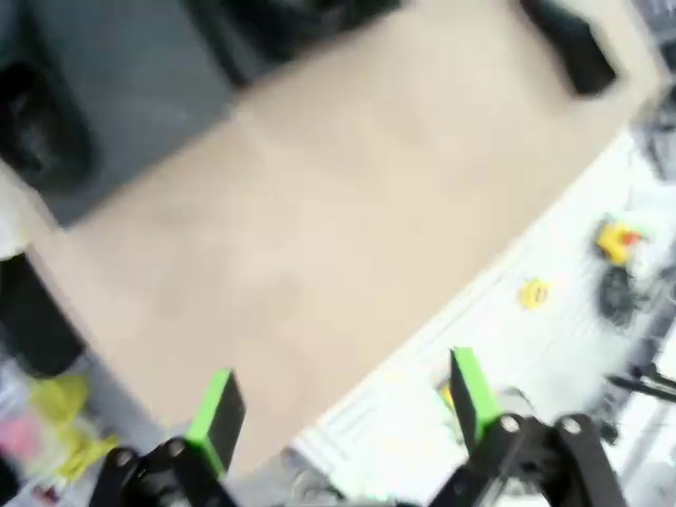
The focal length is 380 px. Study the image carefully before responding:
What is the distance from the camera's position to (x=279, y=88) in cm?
40.2

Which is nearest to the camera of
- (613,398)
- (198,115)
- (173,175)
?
(198,115)

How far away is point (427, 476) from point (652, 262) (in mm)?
839

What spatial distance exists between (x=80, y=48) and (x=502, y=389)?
0.852 m

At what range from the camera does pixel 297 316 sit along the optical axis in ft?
1.409

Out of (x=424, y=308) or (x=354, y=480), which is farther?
(x=354, y=480)

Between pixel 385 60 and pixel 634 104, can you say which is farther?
pixel 634 104

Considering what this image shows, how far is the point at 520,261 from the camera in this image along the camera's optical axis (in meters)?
0.683

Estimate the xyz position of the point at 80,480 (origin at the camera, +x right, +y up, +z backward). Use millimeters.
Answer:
(-1021, -873, -1084)

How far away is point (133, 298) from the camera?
376 millimetres

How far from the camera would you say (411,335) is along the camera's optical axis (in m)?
0.473

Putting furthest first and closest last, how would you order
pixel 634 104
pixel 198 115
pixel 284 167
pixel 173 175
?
pixel 634 104
pixel 284 167
pixel 173 175
pixel 198 115

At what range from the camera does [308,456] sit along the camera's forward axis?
59.2cm

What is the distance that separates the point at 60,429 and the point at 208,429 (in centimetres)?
134.2

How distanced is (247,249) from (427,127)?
26.5 cm

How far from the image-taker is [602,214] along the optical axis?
2.440 ft

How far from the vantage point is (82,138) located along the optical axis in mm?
283

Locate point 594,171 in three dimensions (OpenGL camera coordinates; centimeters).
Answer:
(57.9, 19.8, -72.6)

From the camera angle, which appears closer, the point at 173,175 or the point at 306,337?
the point at 173,175

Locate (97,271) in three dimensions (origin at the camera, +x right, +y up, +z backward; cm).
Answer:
(-26.4, -1.4, -36.2)

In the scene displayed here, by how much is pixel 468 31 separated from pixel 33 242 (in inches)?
24.56

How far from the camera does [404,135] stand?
44.8cm

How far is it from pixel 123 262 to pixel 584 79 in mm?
686
